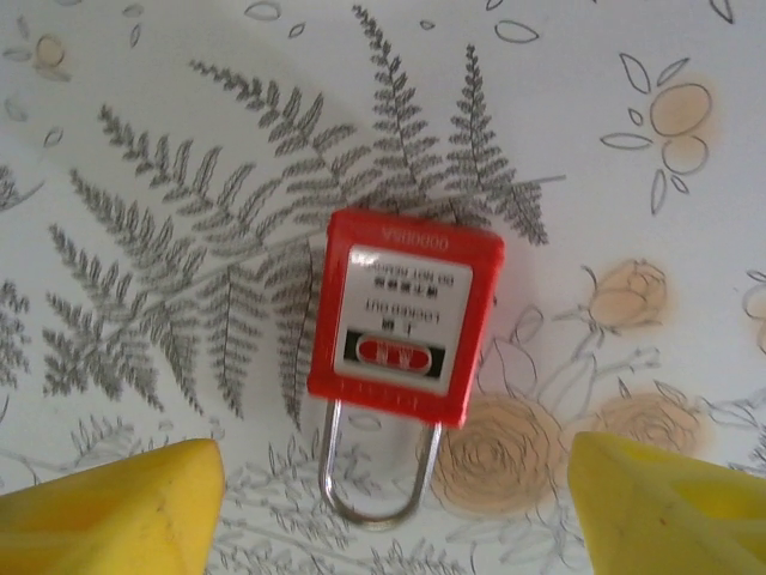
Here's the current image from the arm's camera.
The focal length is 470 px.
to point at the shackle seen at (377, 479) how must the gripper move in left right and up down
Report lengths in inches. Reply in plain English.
The gripper is lined up with the shackle seen at (377, 479) once it moves 0.2in to the left and 1.6in down.
